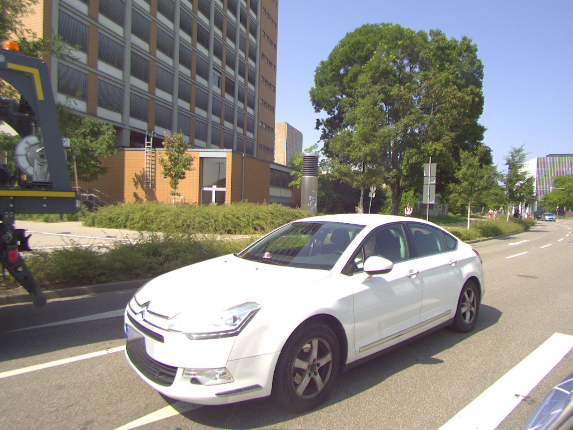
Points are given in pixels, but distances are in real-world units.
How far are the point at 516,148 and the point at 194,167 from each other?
26.4 metres

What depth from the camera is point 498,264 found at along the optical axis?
10553 mm

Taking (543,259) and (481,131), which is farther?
(481,131)

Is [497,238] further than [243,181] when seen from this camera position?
No

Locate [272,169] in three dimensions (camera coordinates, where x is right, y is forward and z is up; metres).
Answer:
(-1.28, 31.44, 3.88)

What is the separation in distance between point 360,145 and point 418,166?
2098cm

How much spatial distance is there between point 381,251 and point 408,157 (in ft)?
90.9

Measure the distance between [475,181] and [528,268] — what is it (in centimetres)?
1253

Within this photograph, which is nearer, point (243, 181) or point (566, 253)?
point (566, 253)

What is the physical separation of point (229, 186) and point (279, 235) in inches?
829

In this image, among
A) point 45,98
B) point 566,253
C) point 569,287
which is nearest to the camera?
point 45,98

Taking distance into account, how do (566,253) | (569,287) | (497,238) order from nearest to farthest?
(569,287) < (566,253) < (497,238)

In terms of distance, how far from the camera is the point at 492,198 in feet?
222

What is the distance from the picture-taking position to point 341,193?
45.0 metres

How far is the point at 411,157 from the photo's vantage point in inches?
1169

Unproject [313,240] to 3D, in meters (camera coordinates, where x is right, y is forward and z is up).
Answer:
(0.36, 4.73, -0.32)

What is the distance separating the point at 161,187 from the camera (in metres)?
26.1

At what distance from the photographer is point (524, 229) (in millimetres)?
29370

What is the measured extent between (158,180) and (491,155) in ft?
96.2

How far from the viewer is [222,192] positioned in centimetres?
2916

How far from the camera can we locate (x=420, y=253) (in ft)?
13.0

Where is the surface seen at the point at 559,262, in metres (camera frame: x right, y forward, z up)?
(8.26, 10.95, -1.39)

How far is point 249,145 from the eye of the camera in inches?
2170
